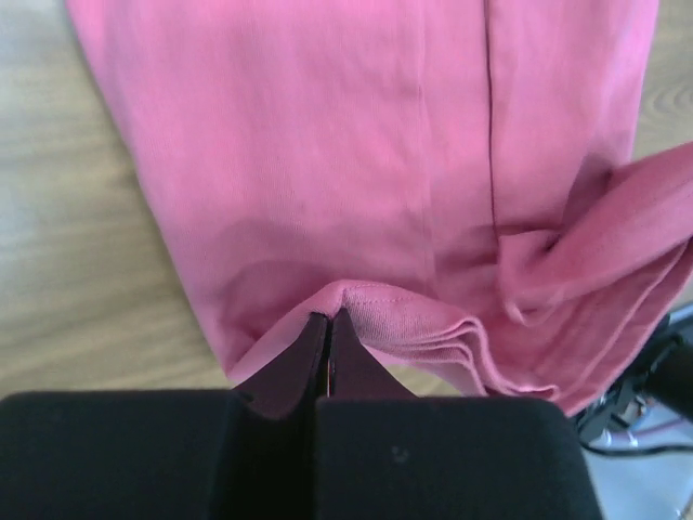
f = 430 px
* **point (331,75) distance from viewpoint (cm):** 15.8
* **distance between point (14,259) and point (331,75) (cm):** 12.6
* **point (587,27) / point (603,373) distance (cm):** 16.5
